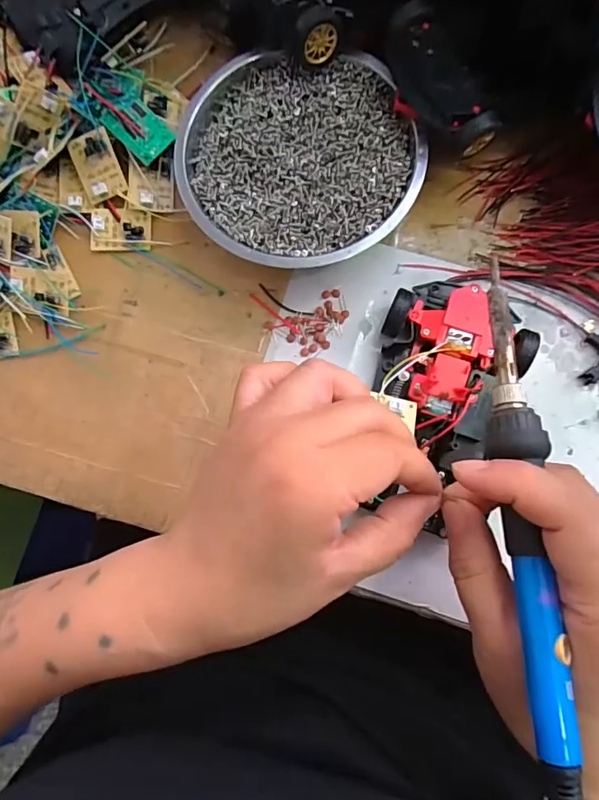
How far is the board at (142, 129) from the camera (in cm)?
32.4
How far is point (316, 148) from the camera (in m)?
0.286
